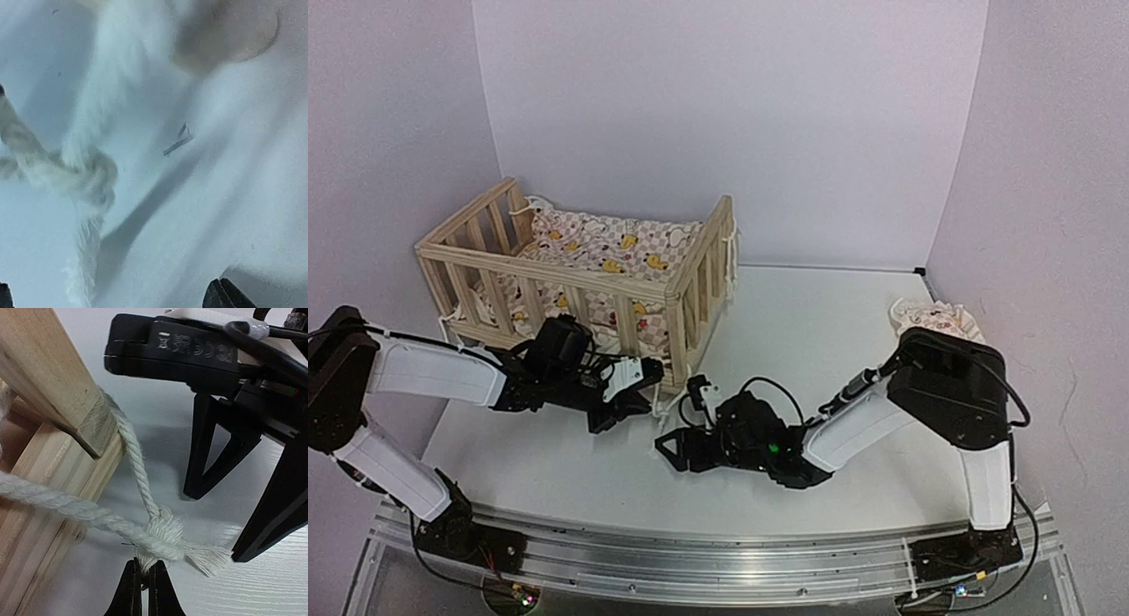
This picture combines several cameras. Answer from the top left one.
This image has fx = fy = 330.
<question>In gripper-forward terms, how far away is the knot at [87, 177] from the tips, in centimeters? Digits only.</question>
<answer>2.4</answer>
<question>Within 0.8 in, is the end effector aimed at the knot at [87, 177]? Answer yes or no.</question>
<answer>No</answer>
